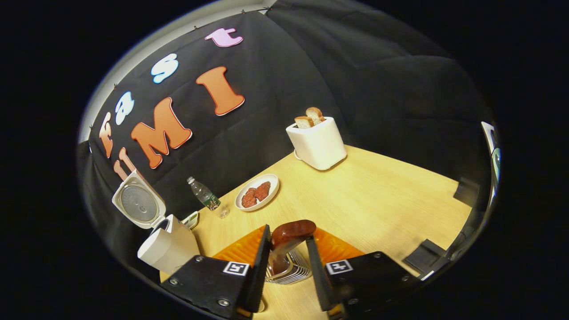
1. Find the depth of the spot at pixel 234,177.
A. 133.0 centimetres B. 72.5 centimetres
B. 72.5 centimetres
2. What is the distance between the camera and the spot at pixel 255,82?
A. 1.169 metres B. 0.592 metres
B. 0.592 metres
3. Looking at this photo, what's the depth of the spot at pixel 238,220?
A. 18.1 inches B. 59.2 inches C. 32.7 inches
A. 18.1 inches
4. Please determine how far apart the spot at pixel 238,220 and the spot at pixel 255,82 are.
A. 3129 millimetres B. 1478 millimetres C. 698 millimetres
C. 698 millimetres
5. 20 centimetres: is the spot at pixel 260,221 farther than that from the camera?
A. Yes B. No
A. Yes
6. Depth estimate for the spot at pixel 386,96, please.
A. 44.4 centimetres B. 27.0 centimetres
A. 44.4 centimetres
